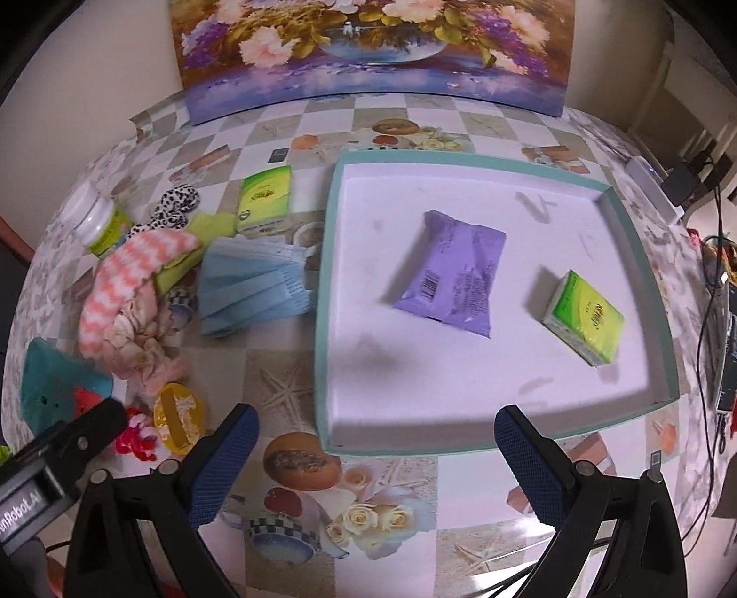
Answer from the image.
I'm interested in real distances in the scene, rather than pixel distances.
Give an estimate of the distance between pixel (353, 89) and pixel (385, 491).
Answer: 46.4 cm
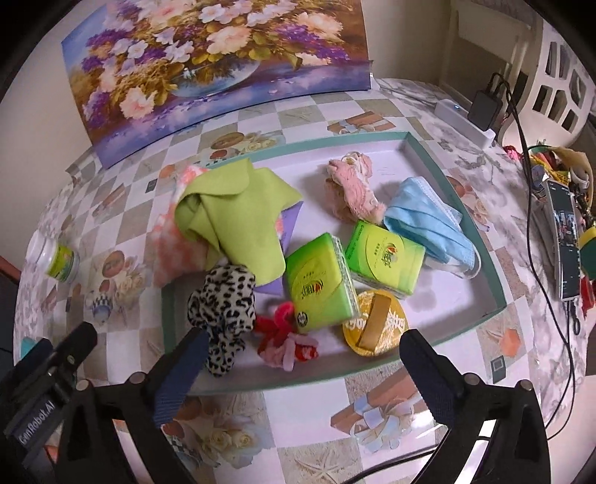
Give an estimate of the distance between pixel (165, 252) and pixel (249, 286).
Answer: 8.1 cm
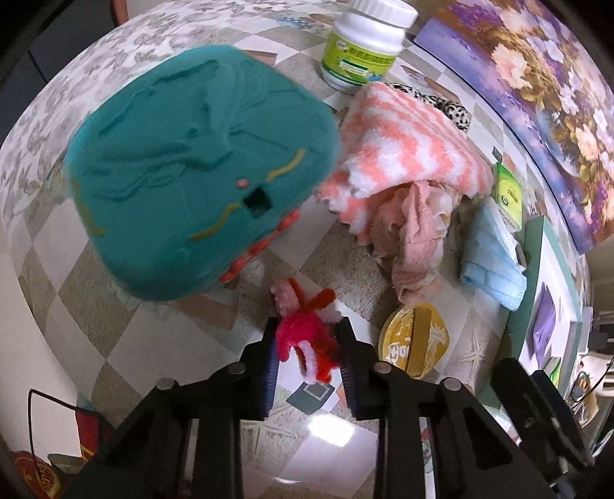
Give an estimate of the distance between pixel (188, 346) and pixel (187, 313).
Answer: 2.0 cm
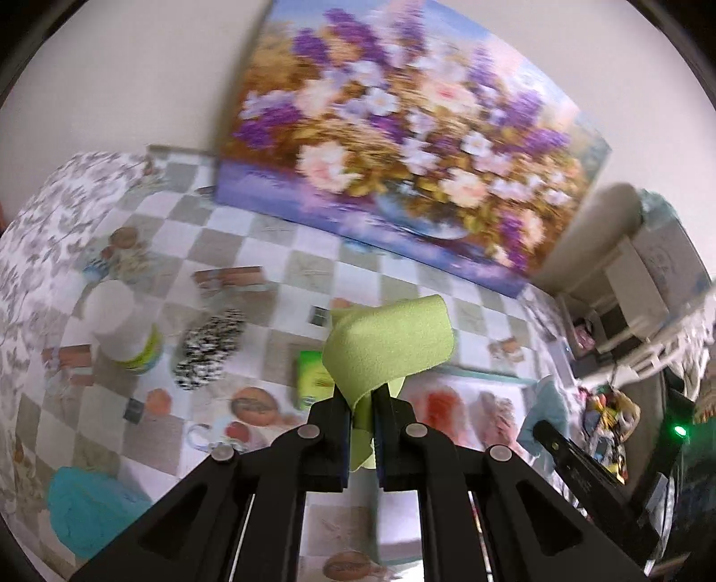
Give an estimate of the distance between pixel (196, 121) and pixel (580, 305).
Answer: 111.2 cm
